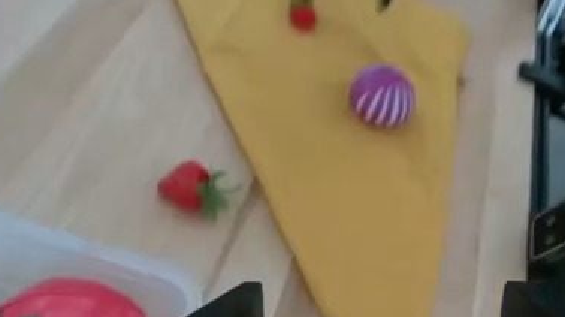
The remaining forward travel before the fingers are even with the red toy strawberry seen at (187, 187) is 20.4 centimetres.
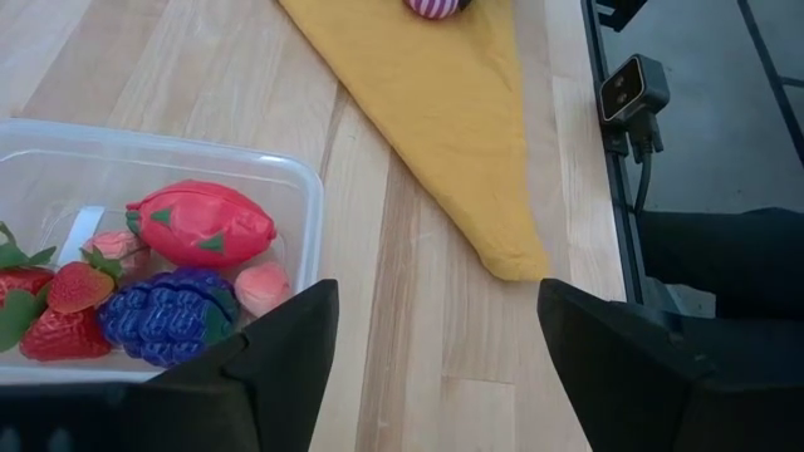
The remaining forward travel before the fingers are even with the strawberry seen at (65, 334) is 6.1 centimetres.
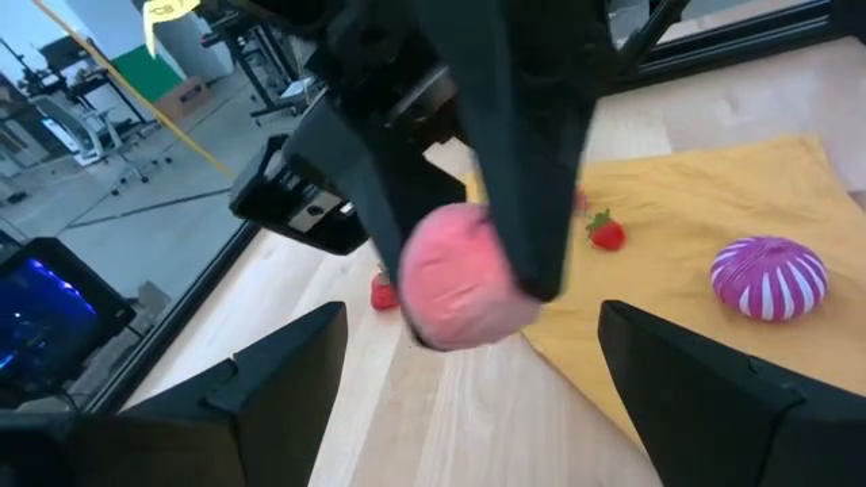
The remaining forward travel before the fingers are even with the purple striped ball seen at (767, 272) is 12.9 centimetres.
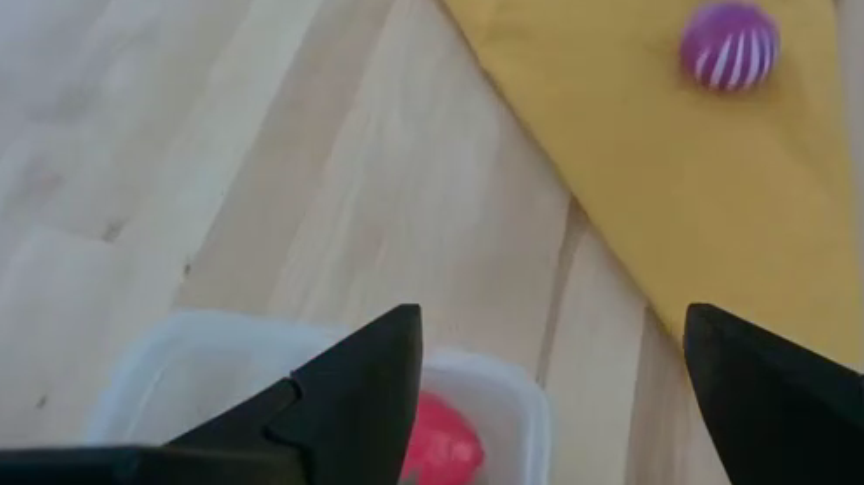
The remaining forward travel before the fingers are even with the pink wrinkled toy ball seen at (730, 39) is 23.5 centimetres.
